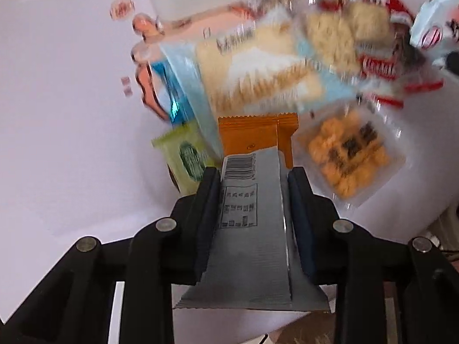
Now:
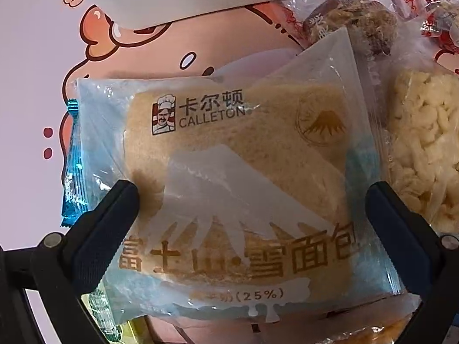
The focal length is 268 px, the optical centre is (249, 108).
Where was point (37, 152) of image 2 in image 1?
[119, 93]
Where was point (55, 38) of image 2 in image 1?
[113, 34]
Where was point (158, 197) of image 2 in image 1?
[223, 65]
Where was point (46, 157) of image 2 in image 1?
[127, 94]
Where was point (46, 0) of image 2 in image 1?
[93, 16]
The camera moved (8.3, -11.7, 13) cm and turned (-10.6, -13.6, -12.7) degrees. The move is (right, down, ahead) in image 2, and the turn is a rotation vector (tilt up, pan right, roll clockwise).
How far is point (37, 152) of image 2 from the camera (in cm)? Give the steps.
Same point in image 1: (119, 93)
Lens distortion: too large to triangulate
Depth ≈ 14.0 cm
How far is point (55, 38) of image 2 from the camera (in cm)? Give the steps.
Same point in image 1: (113, 34)
Lens distortion: too large to triangulate
Depth ≈ 16.1 cm
